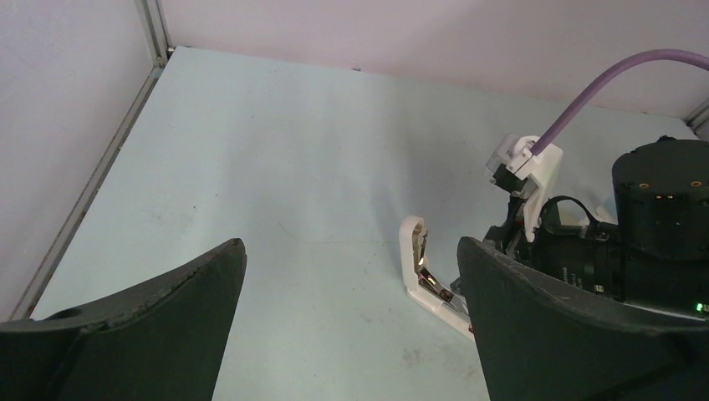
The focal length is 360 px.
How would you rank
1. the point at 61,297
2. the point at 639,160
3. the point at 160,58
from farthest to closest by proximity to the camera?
the point at 160,58 > the point at 61,297 > the point at 639,160

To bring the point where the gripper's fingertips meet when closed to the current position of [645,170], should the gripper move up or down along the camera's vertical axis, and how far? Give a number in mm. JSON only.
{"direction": "up", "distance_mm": 37}

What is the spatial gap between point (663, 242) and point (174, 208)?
484mm

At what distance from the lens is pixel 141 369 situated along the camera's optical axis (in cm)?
7.6

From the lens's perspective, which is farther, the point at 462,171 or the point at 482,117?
the point at 482,117

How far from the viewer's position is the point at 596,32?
0.671 m

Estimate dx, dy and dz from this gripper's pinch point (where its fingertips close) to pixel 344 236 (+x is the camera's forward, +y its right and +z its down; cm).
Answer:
(32.3, -1.4, 2.9)

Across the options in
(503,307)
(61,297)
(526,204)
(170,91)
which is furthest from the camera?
(170,91)

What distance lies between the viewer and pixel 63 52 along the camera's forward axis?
436mm

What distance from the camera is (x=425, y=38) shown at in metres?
0.672

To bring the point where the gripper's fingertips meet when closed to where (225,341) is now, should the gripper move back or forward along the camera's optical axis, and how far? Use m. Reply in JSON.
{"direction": "back", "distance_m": 0.024}

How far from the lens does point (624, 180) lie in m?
0.225

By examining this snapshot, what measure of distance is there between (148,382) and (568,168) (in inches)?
27.97

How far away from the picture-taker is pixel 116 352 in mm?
68

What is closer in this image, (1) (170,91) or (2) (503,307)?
(2) (503,307)

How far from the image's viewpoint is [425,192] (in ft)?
1.783

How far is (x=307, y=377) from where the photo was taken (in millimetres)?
364

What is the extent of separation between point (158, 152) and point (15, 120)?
15.2 centimetres

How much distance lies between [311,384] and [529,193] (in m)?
0.275

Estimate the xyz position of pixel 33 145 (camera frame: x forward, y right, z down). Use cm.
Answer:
(40.3, -36.6, -6.3)

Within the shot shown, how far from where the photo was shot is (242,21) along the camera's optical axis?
638mm

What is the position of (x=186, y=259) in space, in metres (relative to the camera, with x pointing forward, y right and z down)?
(0.417, -0.199, 0.068)

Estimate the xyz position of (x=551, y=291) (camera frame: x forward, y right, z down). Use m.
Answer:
(0.088, 0.048, 0.022)

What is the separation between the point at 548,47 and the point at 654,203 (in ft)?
1.953

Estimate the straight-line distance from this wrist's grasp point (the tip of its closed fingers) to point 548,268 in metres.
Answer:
0.202

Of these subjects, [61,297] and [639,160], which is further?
[61,297]

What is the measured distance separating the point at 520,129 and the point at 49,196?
74.3 cm
